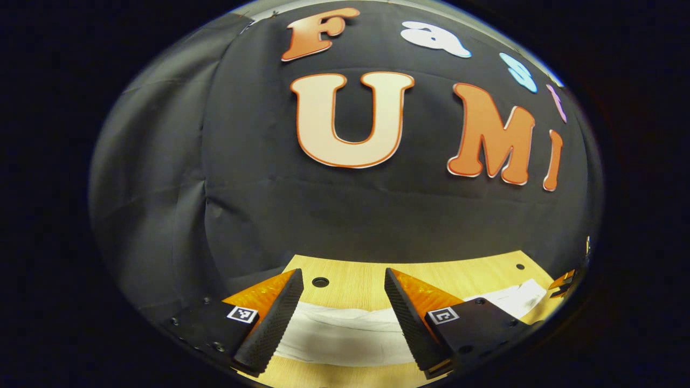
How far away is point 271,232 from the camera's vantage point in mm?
566

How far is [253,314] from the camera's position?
6.0 cm

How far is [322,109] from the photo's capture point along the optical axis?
0.413 metres

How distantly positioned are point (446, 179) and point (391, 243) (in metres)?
0.286

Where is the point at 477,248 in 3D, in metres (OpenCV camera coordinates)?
(0.492, 0.219, 0.471)

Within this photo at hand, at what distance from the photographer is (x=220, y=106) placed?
0.369m

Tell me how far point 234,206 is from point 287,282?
1.606ft

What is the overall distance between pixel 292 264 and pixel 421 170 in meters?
0.579

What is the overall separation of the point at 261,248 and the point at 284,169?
345 mm

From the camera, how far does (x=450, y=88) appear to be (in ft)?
1.045

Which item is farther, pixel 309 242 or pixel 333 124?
pixel 309 242

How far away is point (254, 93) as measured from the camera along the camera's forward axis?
15.94 inches

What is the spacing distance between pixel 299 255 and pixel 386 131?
0.573 meters

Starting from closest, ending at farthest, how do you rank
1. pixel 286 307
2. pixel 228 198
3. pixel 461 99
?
1. pixel 286 307
2. pixel 461 99
3. pixel 228 198

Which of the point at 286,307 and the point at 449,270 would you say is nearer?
the point at 286,307

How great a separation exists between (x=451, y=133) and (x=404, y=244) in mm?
409

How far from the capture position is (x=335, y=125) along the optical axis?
0.424 meters

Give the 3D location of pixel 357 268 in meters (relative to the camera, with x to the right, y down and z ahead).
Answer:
(0.046, 0.304, 0.596)

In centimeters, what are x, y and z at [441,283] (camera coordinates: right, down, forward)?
(35.5, 36.4, 48.7)

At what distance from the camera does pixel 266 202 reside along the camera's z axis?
532 millimetres

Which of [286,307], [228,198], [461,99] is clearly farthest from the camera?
[228,198]

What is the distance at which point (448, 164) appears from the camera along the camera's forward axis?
1.295ft
